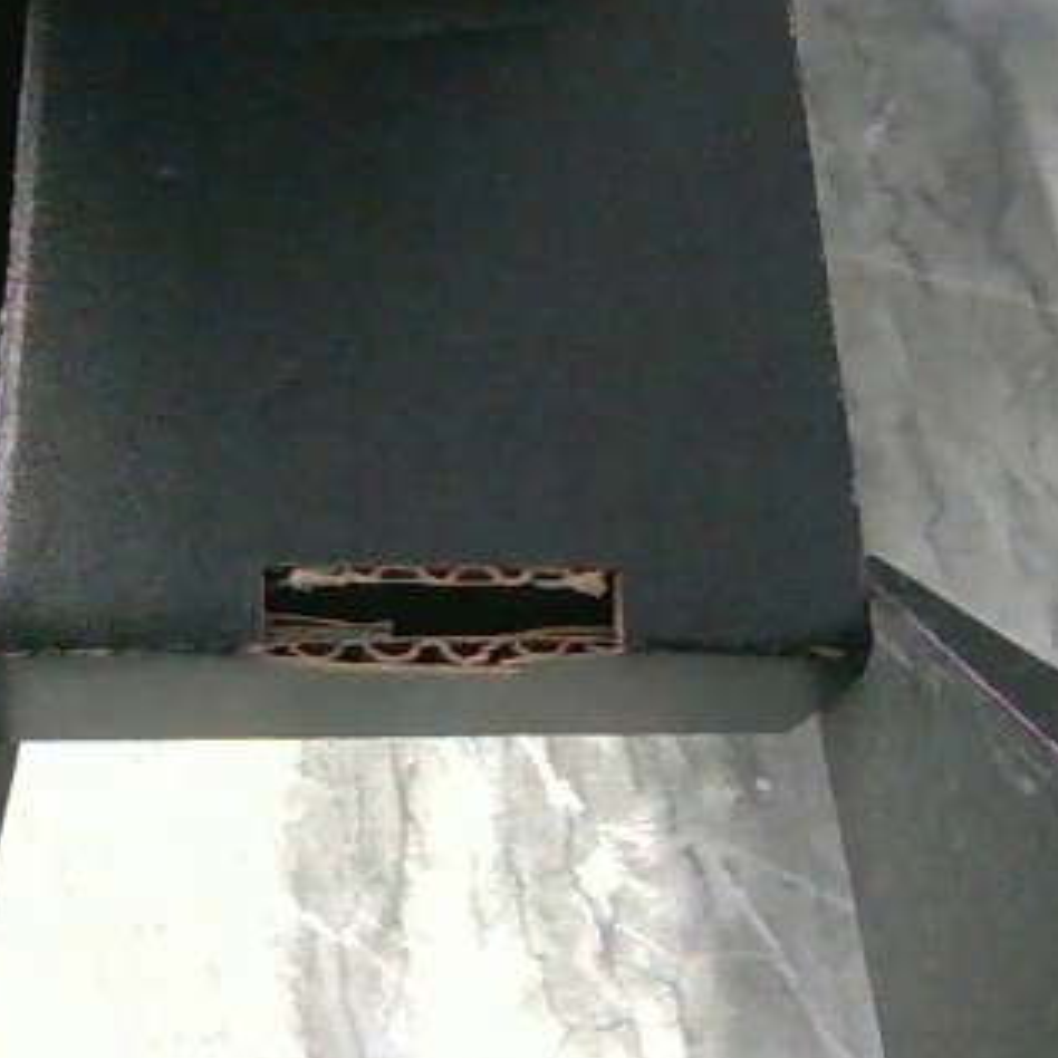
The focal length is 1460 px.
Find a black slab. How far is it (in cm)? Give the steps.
Location: (416, 323)
Edges: (21, 174), (811, 174)
Apparent span = 811 - 21 = 790 px
Actual span ~ 7.4 cm
Distance = focal length * actual span / apparent span = 1460 * 7.4 / 790 = 13.7 cm
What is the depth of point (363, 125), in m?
0.135
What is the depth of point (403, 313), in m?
0.129
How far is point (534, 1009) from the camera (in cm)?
19.7
